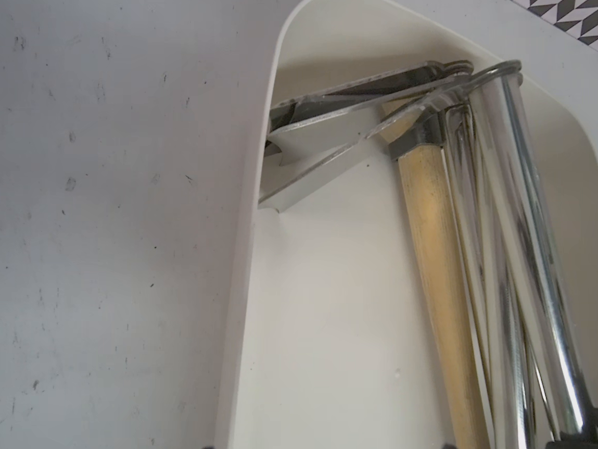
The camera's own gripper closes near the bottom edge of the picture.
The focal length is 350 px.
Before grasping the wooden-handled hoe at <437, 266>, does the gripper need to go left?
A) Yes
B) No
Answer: B
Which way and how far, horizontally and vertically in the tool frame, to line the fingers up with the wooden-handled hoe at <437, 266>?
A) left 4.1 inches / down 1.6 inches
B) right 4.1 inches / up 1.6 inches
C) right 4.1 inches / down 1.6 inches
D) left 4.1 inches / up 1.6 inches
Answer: C
